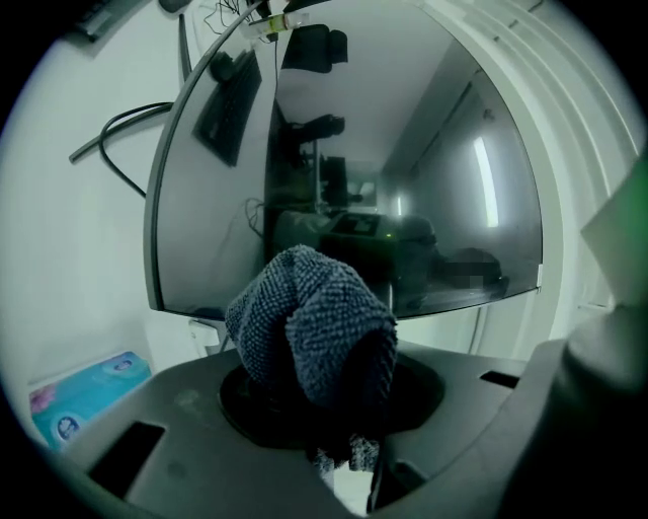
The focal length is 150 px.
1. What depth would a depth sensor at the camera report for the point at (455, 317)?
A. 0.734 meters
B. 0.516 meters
B
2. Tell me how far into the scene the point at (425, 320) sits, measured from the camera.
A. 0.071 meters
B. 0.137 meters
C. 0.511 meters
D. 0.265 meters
C
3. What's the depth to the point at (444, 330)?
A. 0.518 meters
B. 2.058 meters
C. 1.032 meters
A
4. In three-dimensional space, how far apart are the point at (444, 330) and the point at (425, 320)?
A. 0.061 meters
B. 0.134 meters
B
